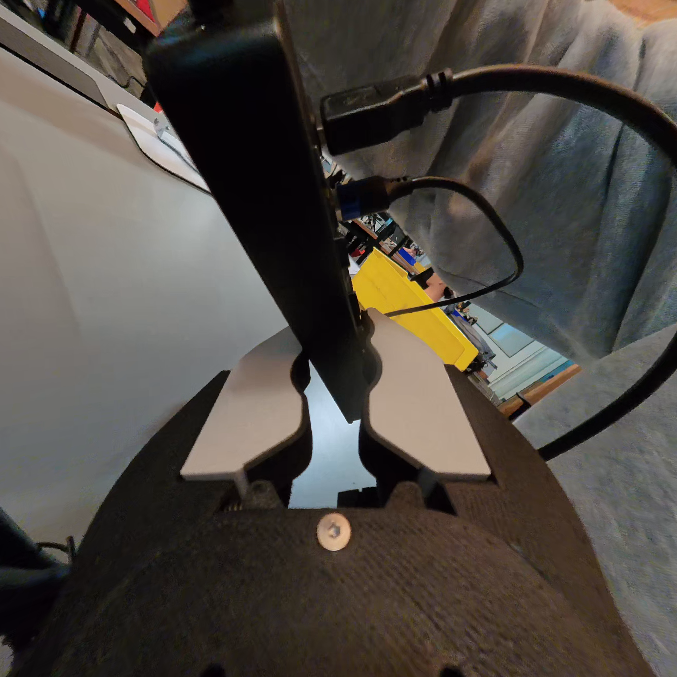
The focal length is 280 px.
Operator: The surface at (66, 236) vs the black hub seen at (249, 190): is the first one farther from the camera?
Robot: Yes
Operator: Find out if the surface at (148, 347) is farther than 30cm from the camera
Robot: No
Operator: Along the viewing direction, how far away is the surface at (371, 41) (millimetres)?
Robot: 126mm
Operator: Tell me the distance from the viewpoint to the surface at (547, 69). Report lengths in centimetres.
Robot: 6.5cm
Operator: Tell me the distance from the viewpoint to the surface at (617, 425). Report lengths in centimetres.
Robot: 18.3cm
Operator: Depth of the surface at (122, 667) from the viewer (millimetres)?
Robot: 37mm
